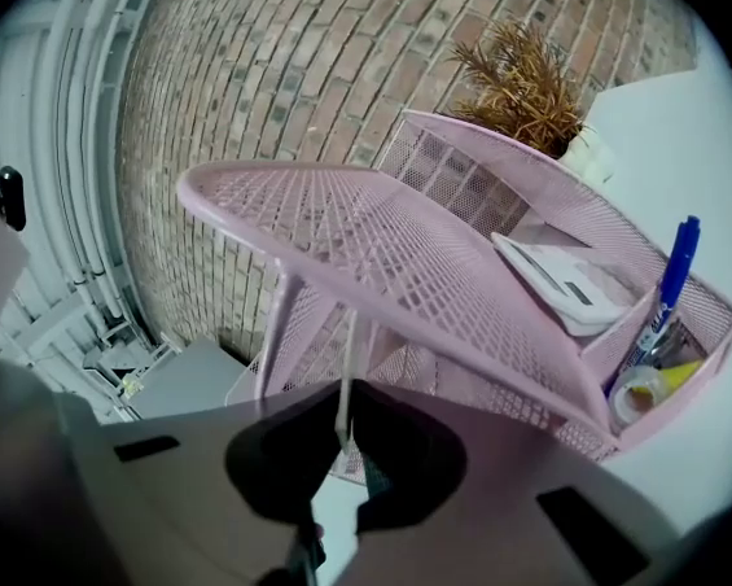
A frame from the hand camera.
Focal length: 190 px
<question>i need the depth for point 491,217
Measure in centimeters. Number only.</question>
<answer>35.6</answer>
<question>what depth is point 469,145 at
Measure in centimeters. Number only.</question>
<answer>18.5</answer>
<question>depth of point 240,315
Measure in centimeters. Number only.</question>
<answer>71.1</answer>
